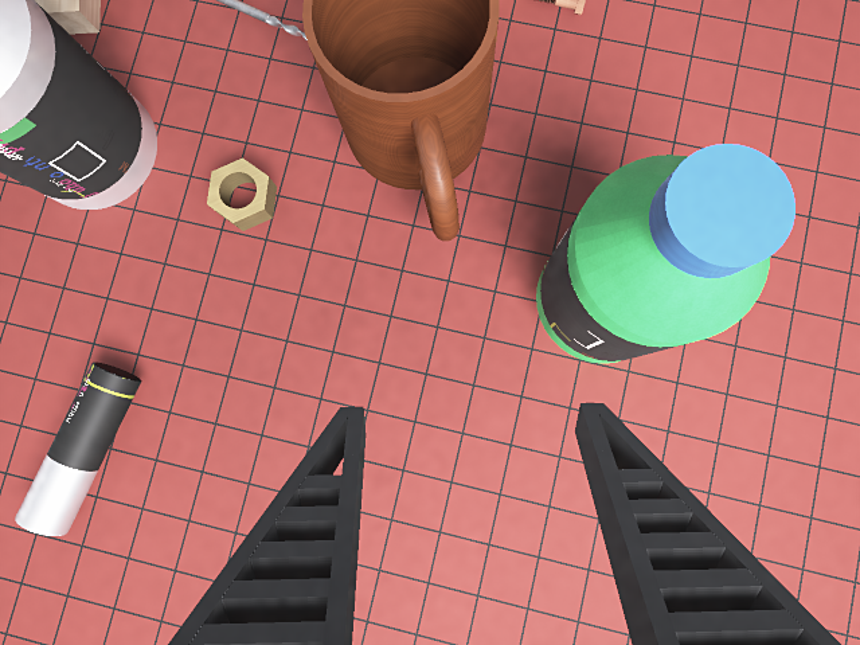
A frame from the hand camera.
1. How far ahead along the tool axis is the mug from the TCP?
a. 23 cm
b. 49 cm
a.
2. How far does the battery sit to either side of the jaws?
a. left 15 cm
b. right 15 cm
a.
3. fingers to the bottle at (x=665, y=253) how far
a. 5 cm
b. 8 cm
b.
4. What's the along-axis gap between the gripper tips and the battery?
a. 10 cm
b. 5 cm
a.
